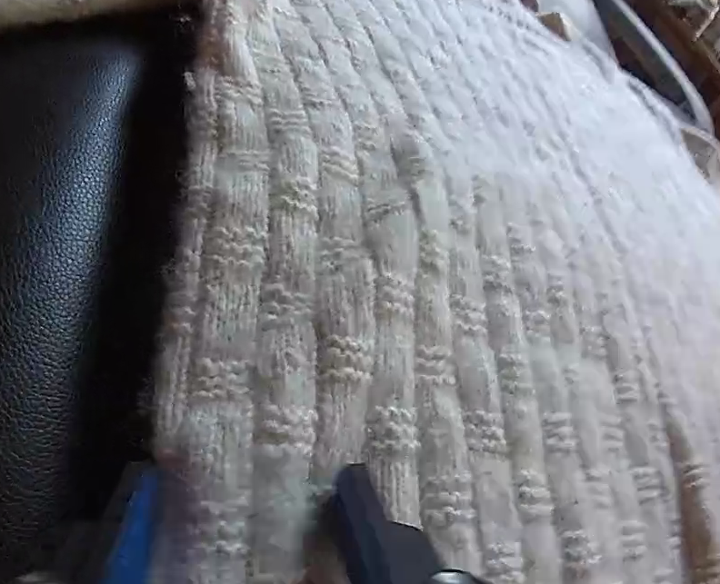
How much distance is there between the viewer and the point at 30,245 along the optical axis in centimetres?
13.8

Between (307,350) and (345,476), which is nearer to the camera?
(345,476)

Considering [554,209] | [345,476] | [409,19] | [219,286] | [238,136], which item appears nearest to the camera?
[345,476]

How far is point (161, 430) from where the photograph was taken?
113 mm

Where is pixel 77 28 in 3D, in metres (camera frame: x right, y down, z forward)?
(-0.111, -0.113, 0.193)

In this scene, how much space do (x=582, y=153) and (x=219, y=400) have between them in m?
0.265

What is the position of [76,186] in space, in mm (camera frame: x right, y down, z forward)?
(-86, -34, 154)

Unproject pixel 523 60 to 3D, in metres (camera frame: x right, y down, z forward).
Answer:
(0.118, -0.157, 0.351)

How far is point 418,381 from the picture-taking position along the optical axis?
148 mm

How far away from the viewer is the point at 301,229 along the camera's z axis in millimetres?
157

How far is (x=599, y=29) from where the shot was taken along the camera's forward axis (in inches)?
34.00

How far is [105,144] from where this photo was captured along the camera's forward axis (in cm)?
16.7

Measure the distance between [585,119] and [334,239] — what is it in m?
0.264

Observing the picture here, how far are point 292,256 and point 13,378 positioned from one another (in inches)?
3.17

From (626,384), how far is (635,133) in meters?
0.272

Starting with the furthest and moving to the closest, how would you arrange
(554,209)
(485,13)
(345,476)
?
(485,13), (554,209), (345,476)

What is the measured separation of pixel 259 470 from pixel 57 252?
0.085 m

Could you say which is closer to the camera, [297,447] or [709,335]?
[297,447]

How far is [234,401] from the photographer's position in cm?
12.2

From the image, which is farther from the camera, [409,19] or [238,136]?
[409,19]

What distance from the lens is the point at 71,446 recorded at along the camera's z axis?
117 mm

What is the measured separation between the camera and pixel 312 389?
131 mm
